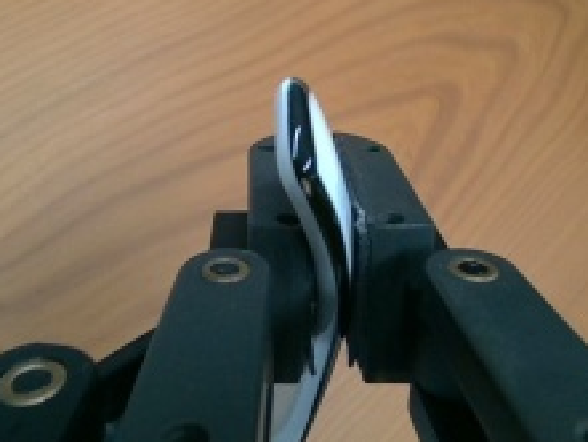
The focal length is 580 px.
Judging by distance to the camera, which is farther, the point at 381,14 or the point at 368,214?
the point at 381,14

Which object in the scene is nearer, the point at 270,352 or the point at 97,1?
the point at 270,352

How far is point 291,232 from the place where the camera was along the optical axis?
0.088 meters

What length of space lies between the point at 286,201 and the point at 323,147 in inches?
0.41

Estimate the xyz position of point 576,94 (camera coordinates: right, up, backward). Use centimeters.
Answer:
(13.4, 6.1, -27.5)

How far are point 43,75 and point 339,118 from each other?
10.2cm

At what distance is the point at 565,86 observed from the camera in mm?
274

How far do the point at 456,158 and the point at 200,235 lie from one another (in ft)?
0.361

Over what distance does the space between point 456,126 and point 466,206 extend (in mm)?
35

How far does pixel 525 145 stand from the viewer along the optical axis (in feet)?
0.817

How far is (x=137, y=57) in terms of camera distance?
0.187 m

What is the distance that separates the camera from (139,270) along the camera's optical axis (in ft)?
0.546

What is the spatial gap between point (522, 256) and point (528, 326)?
171 mm

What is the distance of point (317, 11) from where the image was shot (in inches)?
8.87

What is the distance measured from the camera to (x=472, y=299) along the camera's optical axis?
0.234 feet

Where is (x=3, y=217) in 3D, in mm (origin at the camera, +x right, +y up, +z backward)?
(-80, 1, -156)

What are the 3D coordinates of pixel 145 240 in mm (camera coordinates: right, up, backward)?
(-44, -6, -169)

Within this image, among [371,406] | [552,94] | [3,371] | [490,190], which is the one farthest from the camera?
[552,94]

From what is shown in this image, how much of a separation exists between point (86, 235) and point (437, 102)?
0.484 ft

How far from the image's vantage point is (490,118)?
245 mm

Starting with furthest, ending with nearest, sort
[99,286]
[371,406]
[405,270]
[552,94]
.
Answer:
[552,94] > [371,406] > [99,286] > [405,270]

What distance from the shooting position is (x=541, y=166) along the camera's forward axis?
9.77 inches

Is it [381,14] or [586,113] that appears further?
[586,113]
